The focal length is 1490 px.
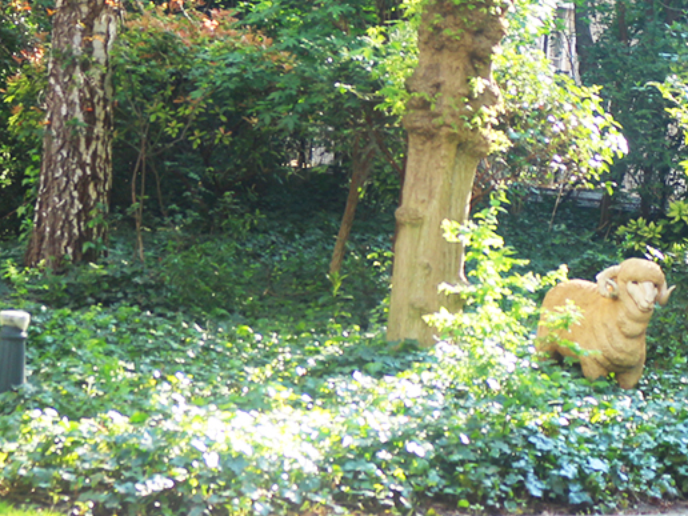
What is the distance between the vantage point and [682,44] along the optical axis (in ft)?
72.6

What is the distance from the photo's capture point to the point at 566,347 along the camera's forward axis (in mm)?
12015

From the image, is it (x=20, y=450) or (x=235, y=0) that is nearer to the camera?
(x=20, y=450)

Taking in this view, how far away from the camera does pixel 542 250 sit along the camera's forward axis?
21.5 metres

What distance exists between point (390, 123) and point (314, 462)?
8525 millimetres

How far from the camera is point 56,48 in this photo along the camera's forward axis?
15331mm

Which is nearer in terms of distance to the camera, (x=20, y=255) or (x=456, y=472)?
(x=456, y=472)

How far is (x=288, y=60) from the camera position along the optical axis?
15.4 m

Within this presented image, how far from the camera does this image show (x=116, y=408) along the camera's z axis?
29.3 ft

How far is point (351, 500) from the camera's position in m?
8.02

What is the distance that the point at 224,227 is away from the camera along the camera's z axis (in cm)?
1870

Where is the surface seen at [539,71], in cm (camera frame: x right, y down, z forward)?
(189, -182, 1470)

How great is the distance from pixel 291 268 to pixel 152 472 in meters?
9.99

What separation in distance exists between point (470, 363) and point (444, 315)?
0.68 m

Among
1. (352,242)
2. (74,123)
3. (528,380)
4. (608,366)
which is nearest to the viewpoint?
(528,380)

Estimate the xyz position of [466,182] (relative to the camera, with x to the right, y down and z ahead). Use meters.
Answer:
(1.03, -0.65, 12.90)

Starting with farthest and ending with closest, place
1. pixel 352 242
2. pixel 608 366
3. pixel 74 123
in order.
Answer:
1. pixel 352 242
2. pixel 74 123
3. pixel 608 366

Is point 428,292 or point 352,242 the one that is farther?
point 352,242

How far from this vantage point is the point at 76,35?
50.3 ft

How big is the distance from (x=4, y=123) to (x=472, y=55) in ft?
28.1

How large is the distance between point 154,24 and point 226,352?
224 inches

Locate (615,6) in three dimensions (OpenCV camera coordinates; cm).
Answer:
(443, -415, 2489)

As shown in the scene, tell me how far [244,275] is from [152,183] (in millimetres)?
3081
